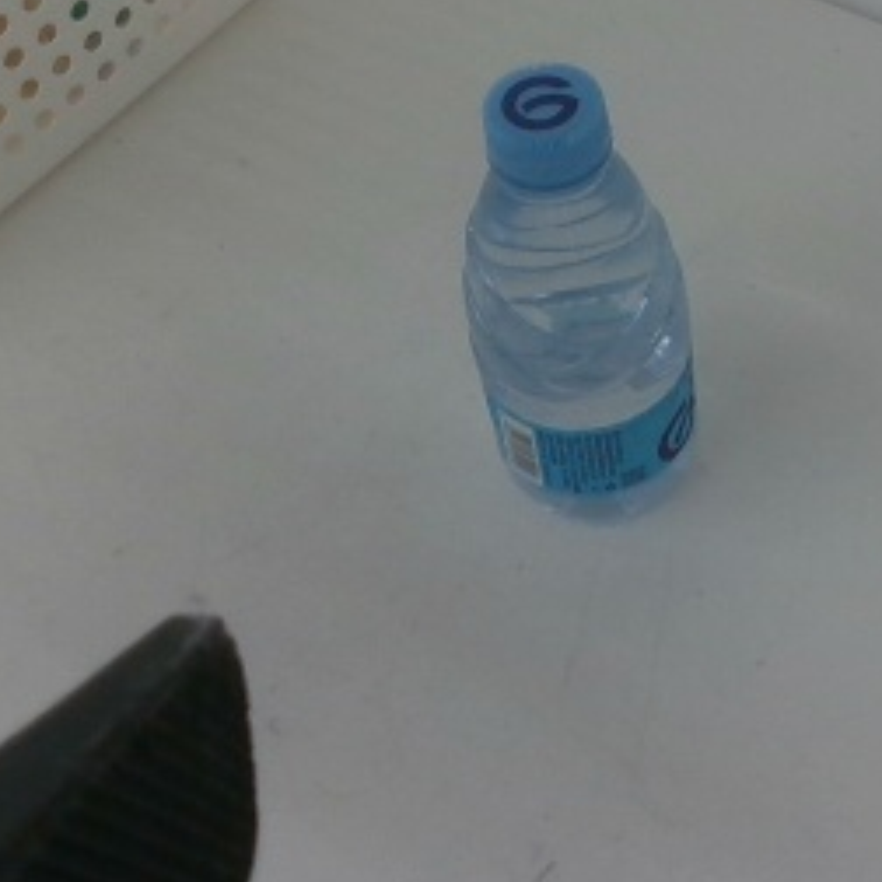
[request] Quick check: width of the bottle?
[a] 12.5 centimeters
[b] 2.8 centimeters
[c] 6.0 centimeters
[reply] c
